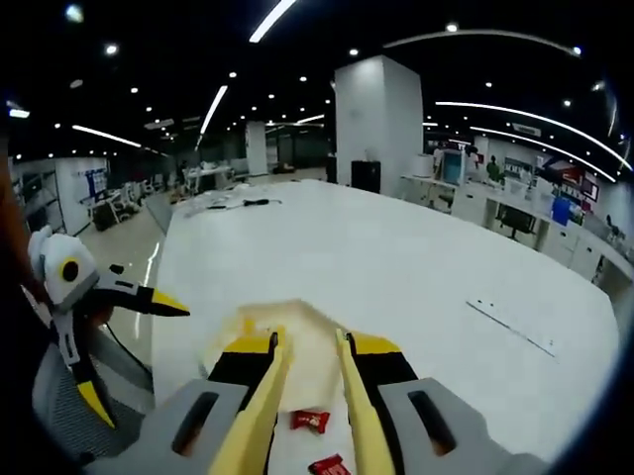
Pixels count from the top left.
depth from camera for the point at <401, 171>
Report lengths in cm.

268.6 cm

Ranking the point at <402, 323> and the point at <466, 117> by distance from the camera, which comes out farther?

The point at <466, 117>

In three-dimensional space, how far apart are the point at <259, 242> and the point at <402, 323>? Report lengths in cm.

47.7 cm

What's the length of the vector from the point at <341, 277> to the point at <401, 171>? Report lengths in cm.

275.1 cm

